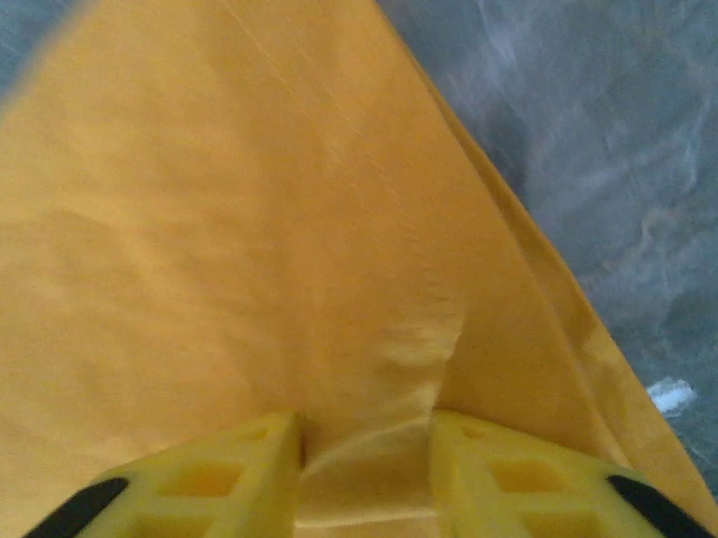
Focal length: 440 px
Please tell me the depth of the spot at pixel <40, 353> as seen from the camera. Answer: 12 centimeters
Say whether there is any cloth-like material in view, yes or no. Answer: Yes, there is.
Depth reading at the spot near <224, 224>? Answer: 10 centimeters
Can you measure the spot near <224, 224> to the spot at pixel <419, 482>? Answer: 7 centimeters
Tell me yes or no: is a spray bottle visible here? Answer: No, none visible.
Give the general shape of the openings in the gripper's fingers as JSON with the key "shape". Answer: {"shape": "four-sided"}
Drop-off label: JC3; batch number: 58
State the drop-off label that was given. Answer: The drop-off label is JC3.
